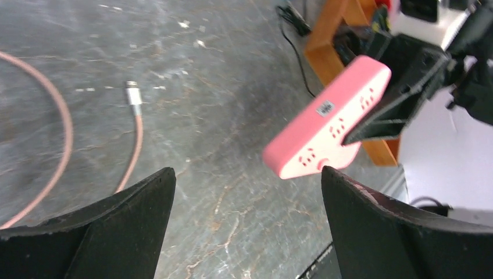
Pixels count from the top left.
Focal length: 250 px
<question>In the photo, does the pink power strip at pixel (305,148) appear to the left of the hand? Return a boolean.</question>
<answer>false</answer>
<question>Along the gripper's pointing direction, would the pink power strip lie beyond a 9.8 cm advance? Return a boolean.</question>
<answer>false</answer>
